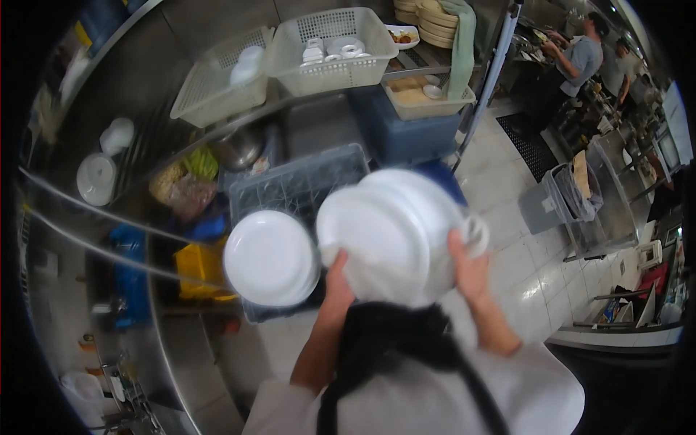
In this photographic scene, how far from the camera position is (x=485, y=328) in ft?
0.966

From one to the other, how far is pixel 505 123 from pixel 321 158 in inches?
78.41

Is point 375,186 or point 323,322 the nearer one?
point 375,186

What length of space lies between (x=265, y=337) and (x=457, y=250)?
1.366 m

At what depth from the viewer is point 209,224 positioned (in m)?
0.995

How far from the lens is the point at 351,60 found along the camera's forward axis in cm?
39.4

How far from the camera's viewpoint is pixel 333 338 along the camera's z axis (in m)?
0.418

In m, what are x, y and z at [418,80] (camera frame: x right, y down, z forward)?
(0.239, -0.529, 0.748)

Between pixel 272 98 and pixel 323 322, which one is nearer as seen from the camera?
pixel 323 322

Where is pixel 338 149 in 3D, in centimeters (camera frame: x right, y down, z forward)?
(-6.6, -22.4, 74.1)

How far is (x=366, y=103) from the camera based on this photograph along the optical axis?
32.47 inches

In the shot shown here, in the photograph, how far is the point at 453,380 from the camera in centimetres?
19.5

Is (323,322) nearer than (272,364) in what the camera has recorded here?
Yes

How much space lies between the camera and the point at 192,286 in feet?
2.678

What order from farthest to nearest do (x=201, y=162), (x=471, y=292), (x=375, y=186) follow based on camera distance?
(x=201, y=162) > (x=375, y=186) > (x=471, y=292)

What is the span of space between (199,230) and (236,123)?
0.762 m

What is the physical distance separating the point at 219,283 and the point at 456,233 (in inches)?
40.76

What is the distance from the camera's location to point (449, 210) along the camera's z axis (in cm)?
30.6

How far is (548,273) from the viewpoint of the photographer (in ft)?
4.304

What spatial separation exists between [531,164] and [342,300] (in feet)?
6.932

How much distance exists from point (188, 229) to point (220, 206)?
24.1cm

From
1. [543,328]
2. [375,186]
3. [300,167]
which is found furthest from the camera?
[543,328]

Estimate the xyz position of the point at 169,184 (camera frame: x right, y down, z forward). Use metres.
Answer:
(-0.942, -0.152, 0.817)
